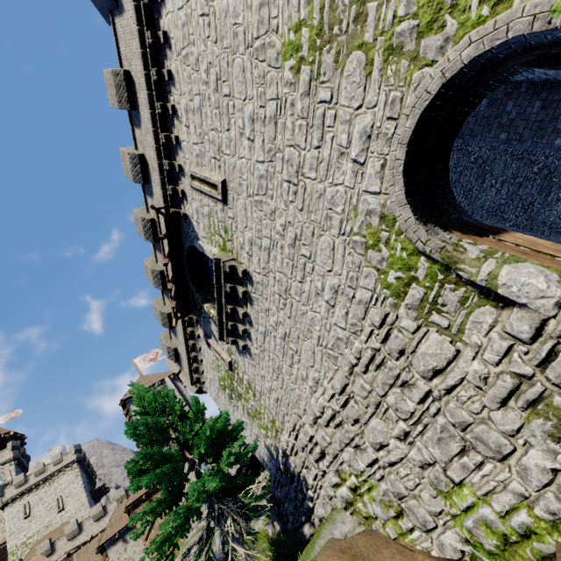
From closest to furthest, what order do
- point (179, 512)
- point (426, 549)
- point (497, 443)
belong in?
point (497, 443)
point (426, 549)
point (179, 512)

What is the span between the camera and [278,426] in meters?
12.1

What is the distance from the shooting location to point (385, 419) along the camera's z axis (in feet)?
21.8

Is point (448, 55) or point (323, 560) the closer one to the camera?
point (448, 55)

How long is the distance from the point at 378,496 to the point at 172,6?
48.7 ft

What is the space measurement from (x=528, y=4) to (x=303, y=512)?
576 inches

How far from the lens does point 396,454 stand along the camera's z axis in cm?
642

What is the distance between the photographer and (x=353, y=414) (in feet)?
24.0

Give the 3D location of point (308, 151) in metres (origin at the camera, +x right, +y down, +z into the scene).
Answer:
(0.63, -2.95, 6.39)

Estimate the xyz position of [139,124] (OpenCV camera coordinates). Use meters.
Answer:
(-6.00, -6.63, 11.95)

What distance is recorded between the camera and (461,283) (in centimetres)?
487

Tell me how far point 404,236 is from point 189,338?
14.4 m

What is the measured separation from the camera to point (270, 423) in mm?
12586

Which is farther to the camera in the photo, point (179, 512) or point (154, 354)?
point (154, 354)

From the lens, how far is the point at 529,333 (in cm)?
407

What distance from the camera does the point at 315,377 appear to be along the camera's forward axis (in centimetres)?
895

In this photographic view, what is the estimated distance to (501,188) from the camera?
18094 millimetres

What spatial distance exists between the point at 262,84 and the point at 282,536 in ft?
53.3

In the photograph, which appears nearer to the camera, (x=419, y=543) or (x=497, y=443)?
(x=497, y=443)

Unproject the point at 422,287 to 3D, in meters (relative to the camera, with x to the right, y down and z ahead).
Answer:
(2.73, 0.14, 5.41)

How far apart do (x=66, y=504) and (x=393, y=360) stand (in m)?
62.5

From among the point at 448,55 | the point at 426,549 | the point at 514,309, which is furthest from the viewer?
the point at 426,549

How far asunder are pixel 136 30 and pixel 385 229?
11.1m
